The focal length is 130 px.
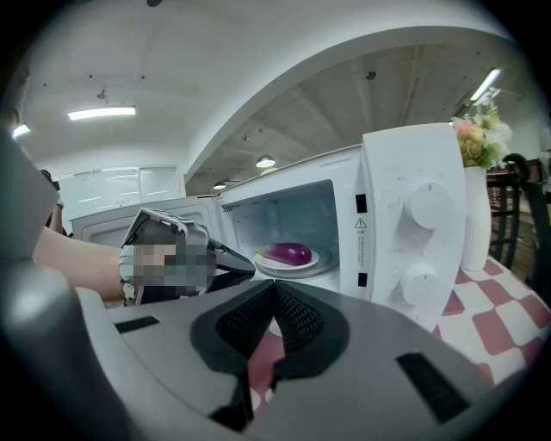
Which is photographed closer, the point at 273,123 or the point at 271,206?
the point at 271,206

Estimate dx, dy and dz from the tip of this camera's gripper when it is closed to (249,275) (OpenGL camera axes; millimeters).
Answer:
(-38, -38, -92)

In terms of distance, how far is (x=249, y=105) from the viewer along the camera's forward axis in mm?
1197

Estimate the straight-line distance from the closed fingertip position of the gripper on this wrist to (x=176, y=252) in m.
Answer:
0.11

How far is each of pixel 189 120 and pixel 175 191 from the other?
69.30 inches

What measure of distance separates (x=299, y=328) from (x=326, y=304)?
2.7 centimetres

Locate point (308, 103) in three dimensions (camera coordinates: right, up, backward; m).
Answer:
(0.760, 2.793, -2.503)

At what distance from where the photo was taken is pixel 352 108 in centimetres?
252.4

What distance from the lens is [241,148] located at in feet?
12.92

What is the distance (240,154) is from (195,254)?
4.55 m

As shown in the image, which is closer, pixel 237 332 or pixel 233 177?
pixel 237 332

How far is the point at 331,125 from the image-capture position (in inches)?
130.75

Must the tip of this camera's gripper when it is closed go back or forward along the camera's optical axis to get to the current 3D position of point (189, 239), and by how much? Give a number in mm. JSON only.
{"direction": "forward", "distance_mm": 24}

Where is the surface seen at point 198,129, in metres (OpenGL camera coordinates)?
(-1.579, 1.795, -2.077)

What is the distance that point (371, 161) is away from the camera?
0.10 m

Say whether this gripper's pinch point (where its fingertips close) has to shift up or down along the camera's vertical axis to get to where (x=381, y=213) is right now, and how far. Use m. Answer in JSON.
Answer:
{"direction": "up", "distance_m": 0.059}

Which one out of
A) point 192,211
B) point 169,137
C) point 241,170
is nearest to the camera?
point 192,211

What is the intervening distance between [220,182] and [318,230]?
18.858 feet

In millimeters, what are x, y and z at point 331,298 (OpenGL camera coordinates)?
(35, -51, -73)

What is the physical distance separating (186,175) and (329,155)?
3.76 meters

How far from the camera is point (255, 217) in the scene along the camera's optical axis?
45.0 cm

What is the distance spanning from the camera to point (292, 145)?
4253mm

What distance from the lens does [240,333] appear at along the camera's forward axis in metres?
0.06

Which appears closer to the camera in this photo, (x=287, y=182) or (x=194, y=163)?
(x=287, y=182)

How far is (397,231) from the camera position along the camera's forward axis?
0.10m

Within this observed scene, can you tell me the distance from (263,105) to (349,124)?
11.495 ft

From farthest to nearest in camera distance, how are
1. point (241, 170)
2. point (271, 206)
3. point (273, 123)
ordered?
point (241, 170) > point (273, 123) > point (271, 206)
